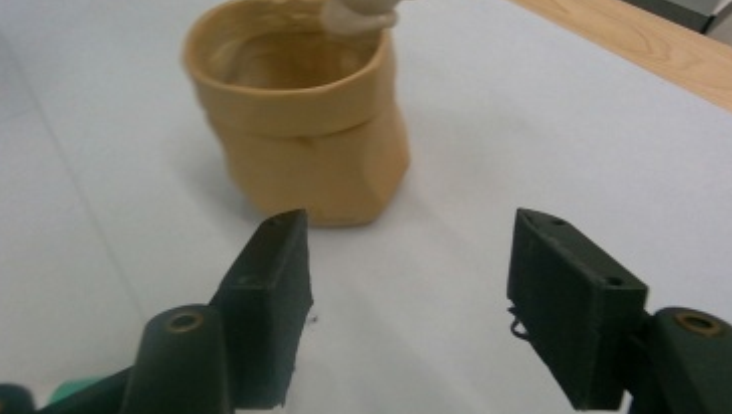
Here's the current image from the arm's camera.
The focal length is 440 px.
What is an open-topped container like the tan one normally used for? Holding things
depth from camera for the surface at (x=51, y=89)
In millimetres, please. Tell me briefly. Estimated at 277 millimetres.
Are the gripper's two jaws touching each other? No, they're apart.
Tell me which of the surface at (x=298, y=41) and the point located at (x=375, y=1) sits nearer to the lens. Tell me briefly. Should be the point located at (x=375, y=1).
distance camera the surface at (x=662, y=232)
In millimetres, please. Tell me briefly. About 192 millimetres.
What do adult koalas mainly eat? Adult koalas mainly eat eucalyptus leaves.
Tell me if the surface at (x=608, y=242) is farther away than the surface at (x=608, y=43). Nope
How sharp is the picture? The picture is rather soft and slightly blurry.
